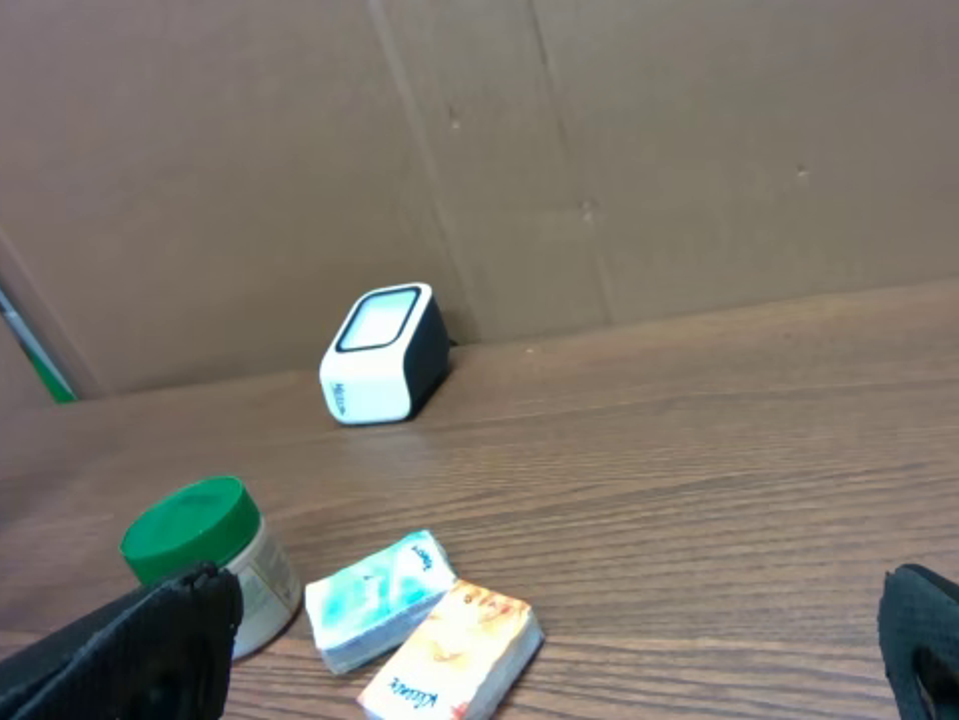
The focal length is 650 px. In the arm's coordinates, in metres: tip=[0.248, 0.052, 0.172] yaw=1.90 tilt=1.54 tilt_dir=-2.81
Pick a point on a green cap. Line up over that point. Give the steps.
Green cap: at (198, 527)
Where the gripper would land: below the image
Offset right in the image ≈ -0.232 m
Offset up in the image ≈ 0.197 m
Image right, in the arm's axes = (cos(yaw), sin(yaw)) = (cos(1.90), sin(1.90)) = (-0.323, 0.946)
Image up, in the arm's axes = (-sin(yaw), cos(yaw)) = (-0.946, -0.323)
Move = offset right × image right + offset up × image up = -0.232 × (-0.323, 0.946) + 0.197 × (-0.946, -0.323) = (-0.111, -0.283) m
Goal = tip + move = (0.248, 0.052) + (-0.111, -0.283) = (0.137, -0.231) m
Length of the move = √((-0.111)² + (-0.283)²) = 0.304 m
Lined up to begin with (within 0.02 m)? 0.304 ≥ 0.02, so no
